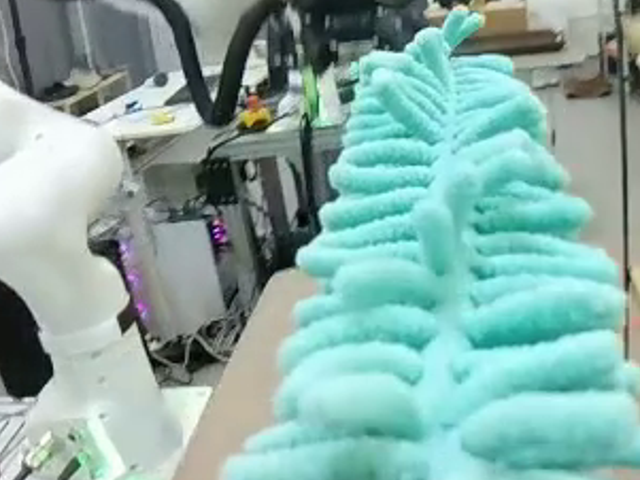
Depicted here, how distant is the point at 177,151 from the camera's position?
2418 mm

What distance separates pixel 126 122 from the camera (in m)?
2.410

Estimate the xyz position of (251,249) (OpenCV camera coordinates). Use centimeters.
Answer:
(-22.2, 3.2, 247.9)

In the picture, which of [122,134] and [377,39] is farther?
[122,134]

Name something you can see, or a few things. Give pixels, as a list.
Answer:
- duster (449, 309)

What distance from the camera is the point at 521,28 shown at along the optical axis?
2162 millimetres

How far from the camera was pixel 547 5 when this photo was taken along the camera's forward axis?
16.607 feet

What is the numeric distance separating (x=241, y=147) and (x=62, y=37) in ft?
12.253

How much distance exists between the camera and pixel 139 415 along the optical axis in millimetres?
881

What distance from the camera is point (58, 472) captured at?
839mm

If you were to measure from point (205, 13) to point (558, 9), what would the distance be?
4866 millimetres

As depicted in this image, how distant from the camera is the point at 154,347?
8.265ft

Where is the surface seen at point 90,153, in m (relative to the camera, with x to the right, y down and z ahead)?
(-0.248, -0.089, 0.796)

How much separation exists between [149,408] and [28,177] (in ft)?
1.060

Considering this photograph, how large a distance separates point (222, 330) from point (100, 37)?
143.05 inches

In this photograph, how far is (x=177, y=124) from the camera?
87.23 inches
